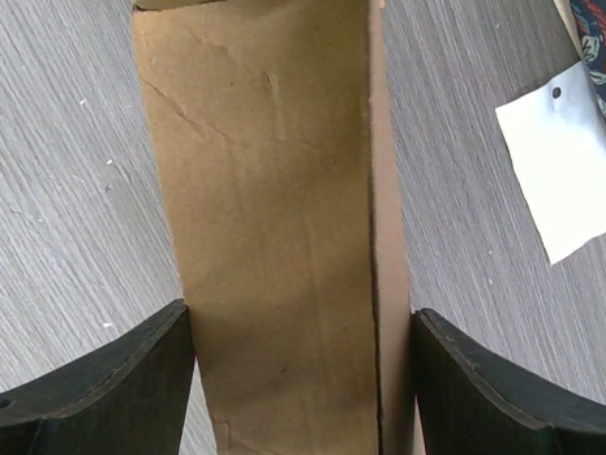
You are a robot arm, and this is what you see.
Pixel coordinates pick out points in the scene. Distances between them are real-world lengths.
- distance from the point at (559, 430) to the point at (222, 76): 9.3 centimetres
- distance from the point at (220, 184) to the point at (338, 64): 3.8 centimetres
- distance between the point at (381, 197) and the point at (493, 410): 5.6 centimetres
